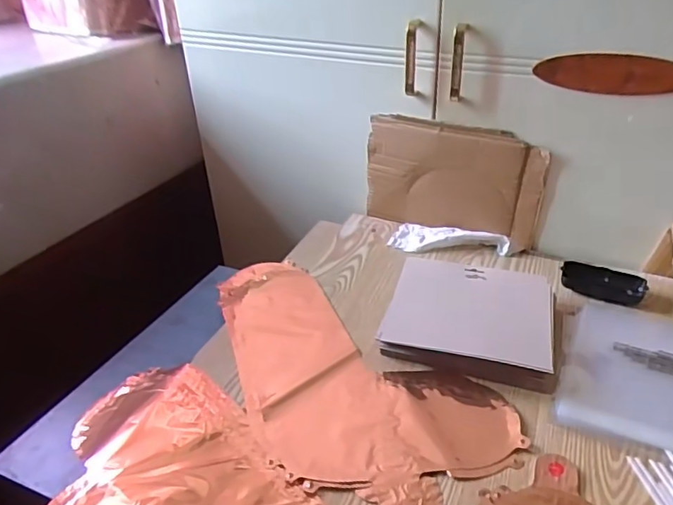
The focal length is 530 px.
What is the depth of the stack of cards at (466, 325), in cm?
65.9
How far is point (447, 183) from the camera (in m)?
0.82
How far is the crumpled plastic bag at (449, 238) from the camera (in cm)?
84.0
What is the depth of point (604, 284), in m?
0.73
